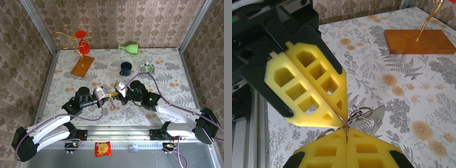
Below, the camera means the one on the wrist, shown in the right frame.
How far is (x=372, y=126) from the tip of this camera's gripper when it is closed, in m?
0.220

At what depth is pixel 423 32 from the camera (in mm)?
493

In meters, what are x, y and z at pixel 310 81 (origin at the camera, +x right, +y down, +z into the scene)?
(-0.023, -0.002, 0.088)

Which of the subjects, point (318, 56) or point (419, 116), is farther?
point (419, 116)

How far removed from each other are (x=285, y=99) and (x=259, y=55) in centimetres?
3.0

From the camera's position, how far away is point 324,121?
0.090m

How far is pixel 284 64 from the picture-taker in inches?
3.23

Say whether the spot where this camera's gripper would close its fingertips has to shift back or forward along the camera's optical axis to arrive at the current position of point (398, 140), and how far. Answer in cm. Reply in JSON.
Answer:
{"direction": "forward", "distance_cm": 18.6}

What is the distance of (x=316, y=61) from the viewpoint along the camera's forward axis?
0.093 m

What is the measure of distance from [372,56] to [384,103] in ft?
0.572

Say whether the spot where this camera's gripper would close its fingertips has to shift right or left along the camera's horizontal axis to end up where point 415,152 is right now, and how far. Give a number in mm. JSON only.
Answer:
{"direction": "right", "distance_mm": 136}

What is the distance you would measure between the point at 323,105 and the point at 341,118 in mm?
16

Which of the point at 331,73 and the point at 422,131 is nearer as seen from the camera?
the point at 331,73

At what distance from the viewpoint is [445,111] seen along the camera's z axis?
0.317m

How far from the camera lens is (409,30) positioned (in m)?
0.500

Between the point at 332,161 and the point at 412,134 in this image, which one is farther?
the point at 412,134

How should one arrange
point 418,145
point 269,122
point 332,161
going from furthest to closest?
1. point 269,122
2. point 418,145
3. point 332,161

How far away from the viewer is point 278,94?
81 mm

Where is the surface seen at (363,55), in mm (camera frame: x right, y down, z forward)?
(59, -92, 442)

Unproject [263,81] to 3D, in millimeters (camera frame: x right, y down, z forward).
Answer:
(-47, -1, 78)

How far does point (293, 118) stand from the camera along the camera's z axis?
8.3cm

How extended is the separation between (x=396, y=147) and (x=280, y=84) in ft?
0.246

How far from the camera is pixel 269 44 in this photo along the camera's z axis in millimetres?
85

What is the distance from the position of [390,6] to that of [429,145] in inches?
27.18

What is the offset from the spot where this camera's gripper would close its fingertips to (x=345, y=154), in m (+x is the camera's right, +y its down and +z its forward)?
(-0.001, -0.004, -0.031)

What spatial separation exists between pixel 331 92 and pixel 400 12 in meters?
0.668

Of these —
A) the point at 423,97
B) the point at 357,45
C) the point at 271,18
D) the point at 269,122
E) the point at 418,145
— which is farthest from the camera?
the point at 357,45
